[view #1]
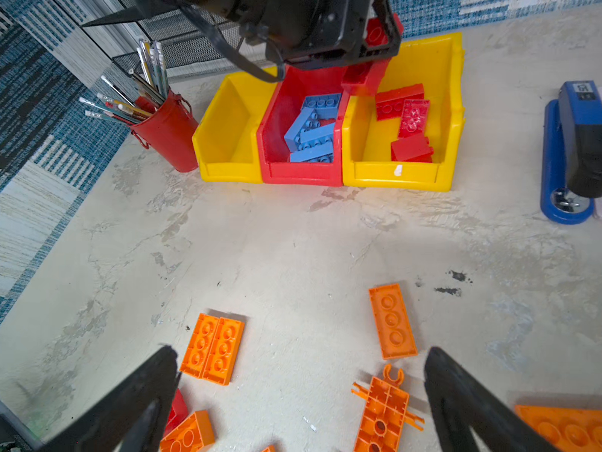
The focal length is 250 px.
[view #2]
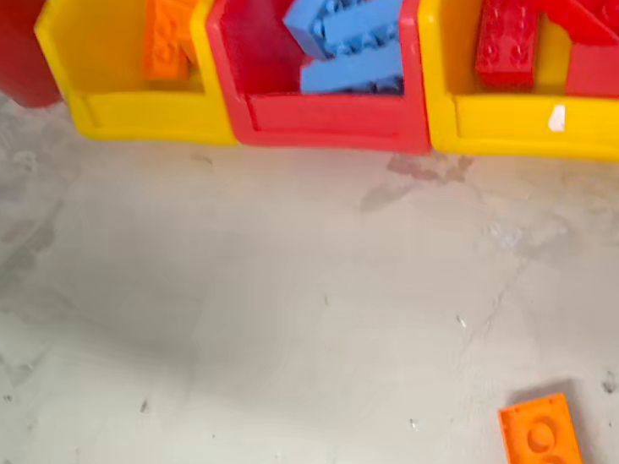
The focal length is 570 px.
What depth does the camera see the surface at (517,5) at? ~29.9 centimetres.
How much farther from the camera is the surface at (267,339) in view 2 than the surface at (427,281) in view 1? 6.7 centimetres.
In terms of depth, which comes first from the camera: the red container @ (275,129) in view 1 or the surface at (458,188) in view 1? The surface at (458,188) in view 1.
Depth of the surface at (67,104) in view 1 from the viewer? ~59.2 centimetres.
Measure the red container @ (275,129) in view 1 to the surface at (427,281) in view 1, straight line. ~27.5 centimetres.
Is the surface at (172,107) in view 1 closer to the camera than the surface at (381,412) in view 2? No.
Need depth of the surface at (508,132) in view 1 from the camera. ~31.1 centimetres.
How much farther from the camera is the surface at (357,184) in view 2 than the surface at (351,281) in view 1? 4.6 centimetres.
